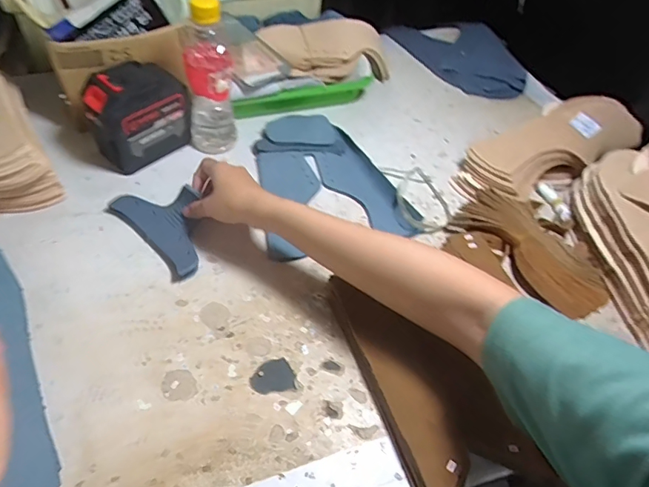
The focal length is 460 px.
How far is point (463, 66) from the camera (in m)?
0.797
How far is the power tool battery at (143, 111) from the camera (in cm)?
58.1
